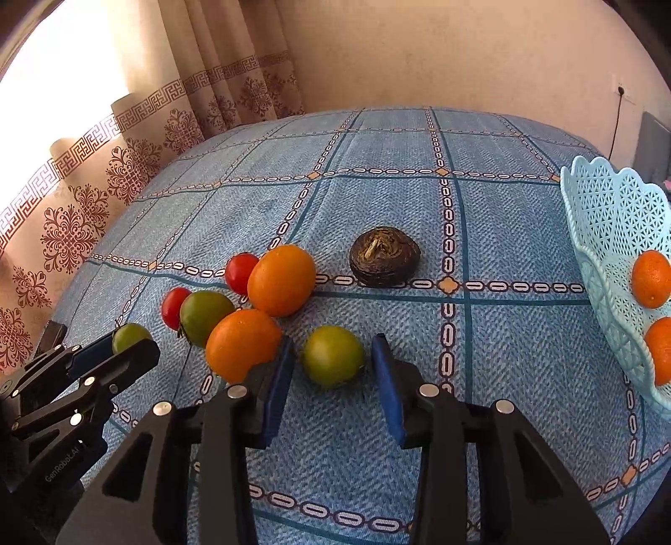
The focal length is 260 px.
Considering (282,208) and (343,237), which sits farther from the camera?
(282,208)

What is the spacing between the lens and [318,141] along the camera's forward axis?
12.08 inches

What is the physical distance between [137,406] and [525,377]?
0.768 feet

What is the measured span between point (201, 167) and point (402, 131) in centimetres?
29.5

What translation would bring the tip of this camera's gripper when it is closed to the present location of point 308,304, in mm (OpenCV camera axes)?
(-15, -20, 23)

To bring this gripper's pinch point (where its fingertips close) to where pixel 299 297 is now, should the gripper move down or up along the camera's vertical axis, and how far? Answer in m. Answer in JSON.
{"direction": "up", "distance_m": 0.025}

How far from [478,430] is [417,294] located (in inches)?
3.46

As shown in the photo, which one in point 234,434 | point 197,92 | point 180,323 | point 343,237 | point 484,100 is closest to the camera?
point 234,434

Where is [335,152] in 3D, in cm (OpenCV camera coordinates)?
(0.3, -14.2, 27.1)

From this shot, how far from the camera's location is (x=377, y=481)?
3.34 inches

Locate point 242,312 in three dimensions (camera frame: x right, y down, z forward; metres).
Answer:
(-0.044, 0.017, 0.121)

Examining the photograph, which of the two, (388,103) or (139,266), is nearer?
(139,266)

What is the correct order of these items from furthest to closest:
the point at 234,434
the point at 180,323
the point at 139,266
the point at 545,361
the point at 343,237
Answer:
1. the point at 139,266
2. the point at 343,237
3. the point at 180,323
4. the point at 545,361
5. the point at 234,434

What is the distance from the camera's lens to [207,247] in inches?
8.07

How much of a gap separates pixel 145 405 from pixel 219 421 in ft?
0.39

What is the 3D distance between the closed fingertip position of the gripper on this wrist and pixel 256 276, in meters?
0.06

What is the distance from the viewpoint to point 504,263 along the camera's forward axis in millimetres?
139

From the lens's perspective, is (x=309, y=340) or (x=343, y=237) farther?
(x=343, y=237)

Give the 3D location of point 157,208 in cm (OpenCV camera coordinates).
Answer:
(-24.1, -9.5, 28.8)

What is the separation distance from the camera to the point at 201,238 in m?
0.21

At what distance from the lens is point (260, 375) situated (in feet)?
0.29

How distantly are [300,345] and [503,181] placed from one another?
0.22 metres

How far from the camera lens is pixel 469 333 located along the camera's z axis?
11.8 cm

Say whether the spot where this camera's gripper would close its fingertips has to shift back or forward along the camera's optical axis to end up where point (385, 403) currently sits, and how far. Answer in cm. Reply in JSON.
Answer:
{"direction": "back", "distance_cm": 4.5}

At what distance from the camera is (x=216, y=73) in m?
0.49

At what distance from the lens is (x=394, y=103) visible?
869 mm

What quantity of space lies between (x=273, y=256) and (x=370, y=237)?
5.6cm
